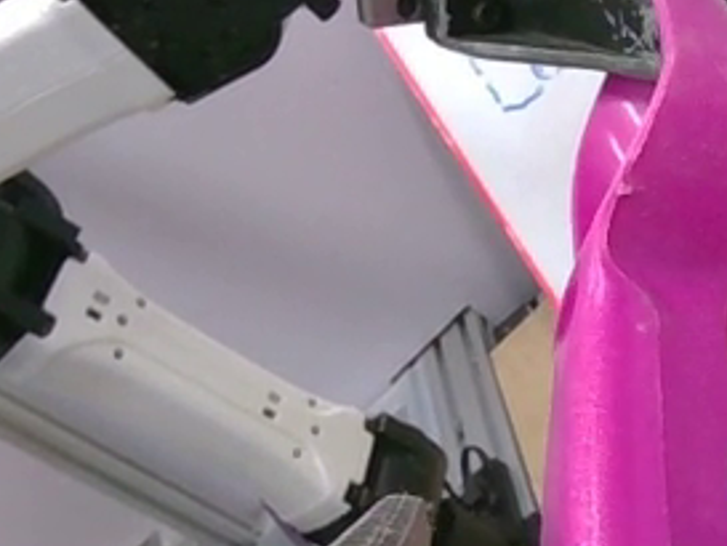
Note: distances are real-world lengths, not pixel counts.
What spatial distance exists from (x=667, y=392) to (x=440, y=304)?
2.832 feet

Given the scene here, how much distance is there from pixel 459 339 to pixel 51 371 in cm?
43.9

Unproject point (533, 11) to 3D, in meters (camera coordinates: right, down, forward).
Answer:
(0.042, -0.063, 0.285)

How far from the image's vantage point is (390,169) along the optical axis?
3.062 ft

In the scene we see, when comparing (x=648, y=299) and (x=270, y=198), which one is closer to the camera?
(x=648, y=299)

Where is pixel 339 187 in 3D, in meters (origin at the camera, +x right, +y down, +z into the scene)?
(-0.015, -0.065, 0.937)

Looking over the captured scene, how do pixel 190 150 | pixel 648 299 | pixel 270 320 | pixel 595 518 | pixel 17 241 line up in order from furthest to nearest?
1. pixel 270 320
2. pixel 190 150
3. pixel 17 241
4. pixel 648 299
5. pixel 595 518

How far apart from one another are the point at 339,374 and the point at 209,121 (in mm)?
251

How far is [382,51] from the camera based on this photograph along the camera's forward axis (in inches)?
34.81

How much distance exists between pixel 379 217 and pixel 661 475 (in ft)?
2.720

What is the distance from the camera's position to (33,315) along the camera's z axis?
0.593m

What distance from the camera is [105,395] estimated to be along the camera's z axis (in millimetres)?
627

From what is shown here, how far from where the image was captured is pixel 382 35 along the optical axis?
32.96 inches

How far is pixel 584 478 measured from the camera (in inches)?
5.00

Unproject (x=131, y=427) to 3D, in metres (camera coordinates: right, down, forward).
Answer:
(-0.120, 0.083, 0.645)

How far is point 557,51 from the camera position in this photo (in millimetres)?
275

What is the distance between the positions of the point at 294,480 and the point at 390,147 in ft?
1.134

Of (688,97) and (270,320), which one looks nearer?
(688,97)

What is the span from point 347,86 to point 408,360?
256 mm

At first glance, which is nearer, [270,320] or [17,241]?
[17,241]

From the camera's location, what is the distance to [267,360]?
3.316 ft

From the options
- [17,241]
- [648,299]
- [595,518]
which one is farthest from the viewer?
[17,241]

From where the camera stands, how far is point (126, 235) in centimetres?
94.2
